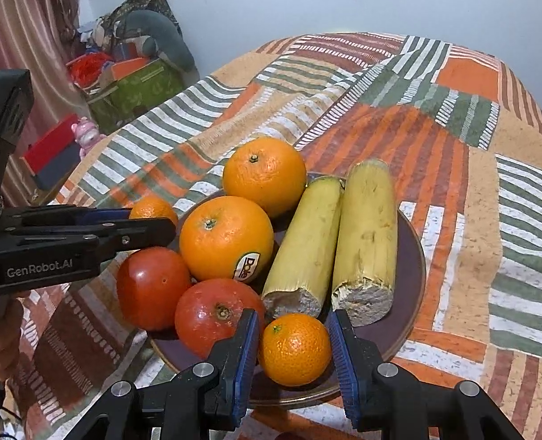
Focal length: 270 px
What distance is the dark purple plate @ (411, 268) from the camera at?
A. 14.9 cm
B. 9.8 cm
A
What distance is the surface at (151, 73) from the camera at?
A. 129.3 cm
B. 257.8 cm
A
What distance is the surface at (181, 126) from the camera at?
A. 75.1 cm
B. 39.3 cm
B
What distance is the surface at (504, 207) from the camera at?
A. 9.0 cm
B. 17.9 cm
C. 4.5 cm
B
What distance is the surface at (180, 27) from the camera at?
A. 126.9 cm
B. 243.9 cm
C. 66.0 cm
A
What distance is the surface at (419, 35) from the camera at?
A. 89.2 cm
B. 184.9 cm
A
